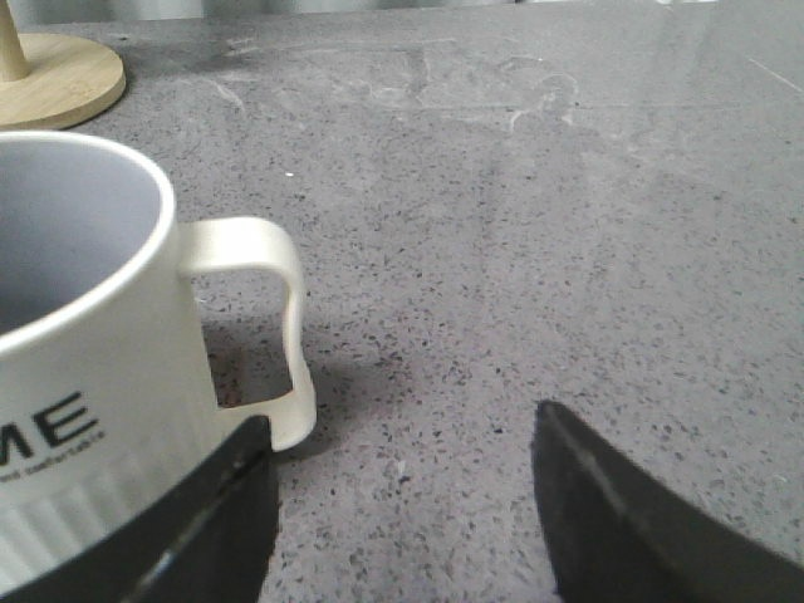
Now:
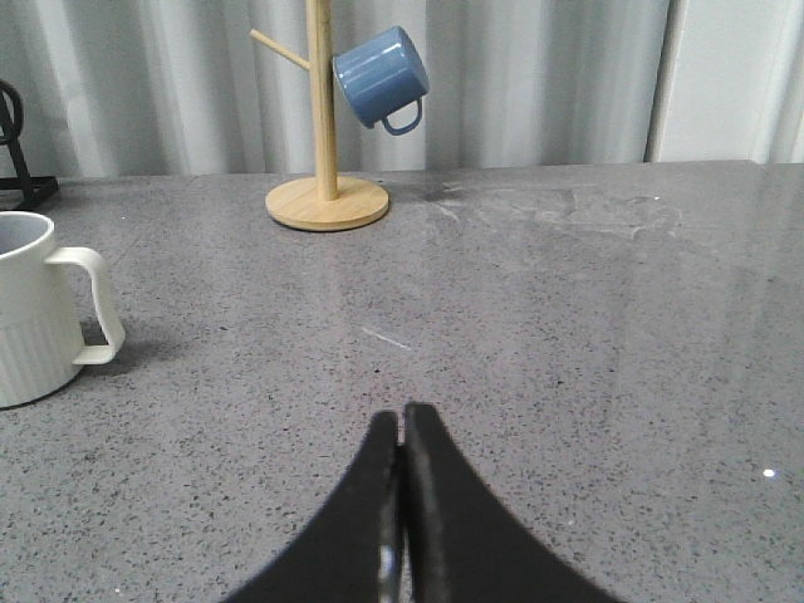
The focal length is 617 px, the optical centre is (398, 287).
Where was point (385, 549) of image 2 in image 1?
on the gripper
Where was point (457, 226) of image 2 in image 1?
[241, 120]
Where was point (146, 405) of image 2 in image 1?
out of view
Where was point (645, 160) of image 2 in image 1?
[517, 1]
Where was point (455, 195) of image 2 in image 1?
[244, 61]
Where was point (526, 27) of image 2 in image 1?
out of view
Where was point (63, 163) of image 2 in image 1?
out of view
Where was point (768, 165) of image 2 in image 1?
[674, 5]
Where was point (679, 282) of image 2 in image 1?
[588, 211]
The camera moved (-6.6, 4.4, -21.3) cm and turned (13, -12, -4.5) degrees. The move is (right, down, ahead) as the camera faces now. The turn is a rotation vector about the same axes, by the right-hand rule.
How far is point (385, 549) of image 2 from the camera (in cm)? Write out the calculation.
Same point in image 1: it moves with the camera, so can't triangulate
Depth ≈ 7.1 cm
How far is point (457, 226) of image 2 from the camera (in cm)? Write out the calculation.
Same point in image 1: (241, 120)
Lens distortion: small
Without the rotation = (241, 120) rotated by (-13, 12, 4.5) degrees = (384, 261)
Disparity in x = 384 - 457 = -73 px
Pixels from centre = 384 - 398 = -14 px
Depth = (focal length × move right - pixels from centre × move ahead) / disparity = (617 × (-6.6) - (-14) × (-21.3)) / (-73) = (-4072.2 - 298.2) / (-73) = -4370.4 / (-73) = 59.9 cm
